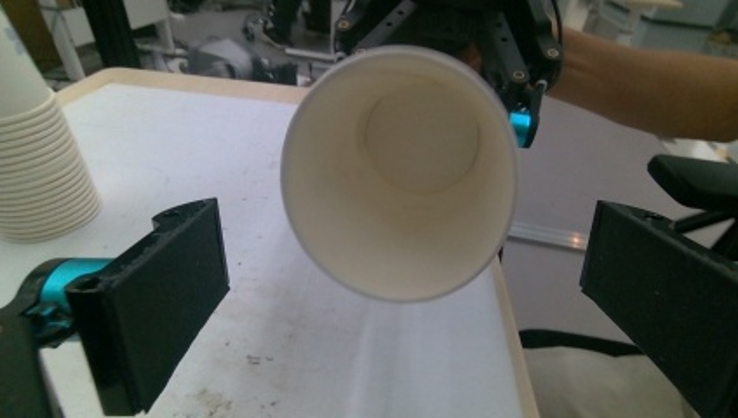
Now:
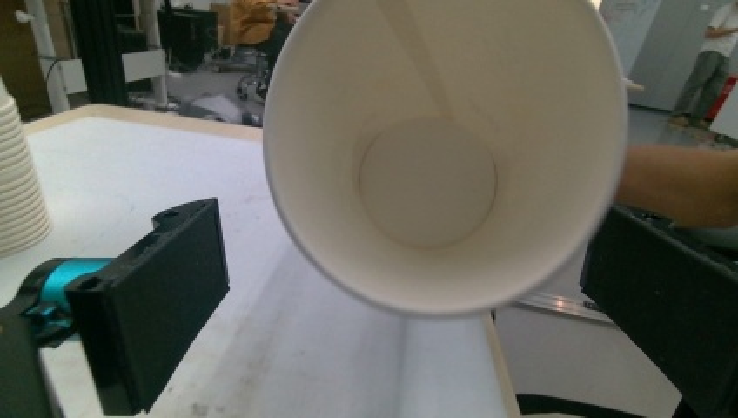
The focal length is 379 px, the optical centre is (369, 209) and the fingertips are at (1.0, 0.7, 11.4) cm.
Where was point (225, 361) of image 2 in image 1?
[269, 319]
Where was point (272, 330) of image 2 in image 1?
[305, 290]
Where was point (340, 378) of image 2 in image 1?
[366, 331]
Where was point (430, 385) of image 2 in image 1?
[445, 334]
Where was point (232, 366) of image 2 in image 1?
[275, 323]
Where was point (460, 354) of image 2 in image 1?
[470, 305]
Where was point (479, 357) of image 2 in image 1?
[487, 308]
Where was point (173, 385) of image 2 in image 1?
[228, 341]
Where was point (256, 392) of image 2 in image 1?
[297, 344]
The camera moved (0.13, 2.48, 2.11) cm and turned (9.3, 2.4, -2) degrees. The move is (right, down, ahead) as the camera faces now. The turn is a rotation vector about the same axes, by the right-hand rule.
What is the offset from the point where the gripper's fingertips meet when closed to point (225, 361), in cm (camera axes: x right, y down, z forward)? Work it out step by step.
Same point in image 1: (269, 319)
Lens distortion: small
Corrected for the turn = (269, 319) rotated by (-9.3, -2.4, 2) degrees = (240, 387)
Disparity in y = 387 − 361 = 26 px
Pixels from centre = 387 − 209 = 178 px
Depth = (focal length × move down − pixels from centre × move ahead) ÷ disparity = (379 × 2.48 − 178 × 2.11) ÷ 26 = (939.92 − 375.58) ÷ 26 = 564.34 ÷ 26 = 21.7 cm
Right of the camera = (x − centre x) × depth ÷ focal length = (225 − 369) × 21.7 ÷ 379 = -8.2 cm
Down from the camera = (y − centre y) × depth ÷ focal length = (361 − 209) × 21.7 ÷ 379 = 8.7 cm
Offset = (right, down, depth) − fingertips = (-8.2, 8.7, 21.7) − (1.0, 0.7, 11.4) = (-9.2, 8.0, 10.3) cm
Between the fingers? no
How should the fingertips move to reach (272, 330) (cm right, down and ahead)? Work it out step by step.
Same point in image 1: (305, 290)
Lens distortion: small
Corrected for the turn = (305, 290) rotated by (-9.3, -2.4, 2) degrees = (281, 355)
Disparity in y = 355 − 330 = 25 px
Pixels from centre = 355 − 209 = 146 px
Depth = (focal length × move down − pixels from centre × move ahead) ÷ disparity = (379 × 2.48 − 146 × 2.11) ÷ 25 = (939.92 − 308.06) ÷ 25 = 631.86 ÷ 25 = 25.3 cm
Right of the camera = (x − centre x) × depth ÷ focal length = (272 − 369) × 25.3 ÷ 379 = -6.5 cm
Down from the camera = (y − centre y) × depth ÷ focal length = (330 − 209) × 25.3 ÷ 379 = 8.1 cm
Offset = (right, down, depth) − fingertips = (-6.5, 8.1, 25.3) − (1.0, 0.7, 11.4) = (-7.5, 7.4, 13.9) cm
Between the fingers? no
